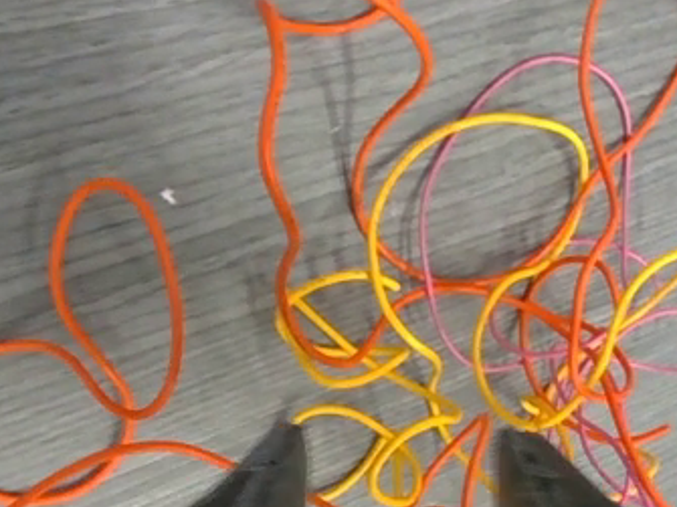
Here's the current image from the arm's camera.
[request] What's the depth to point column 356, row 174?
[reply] 185 millimetres
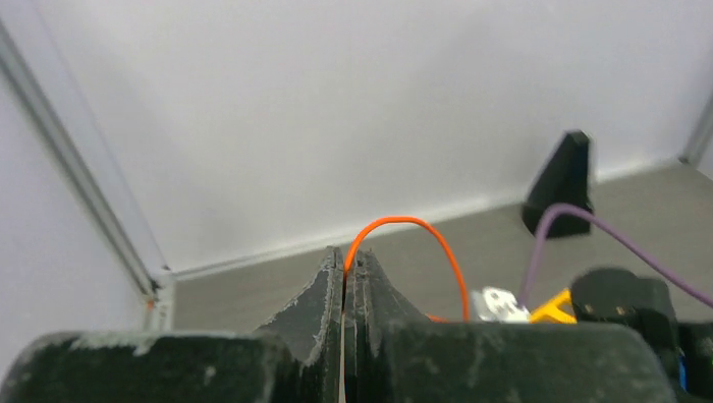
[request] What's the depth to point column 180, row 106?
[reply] 655 millimetres
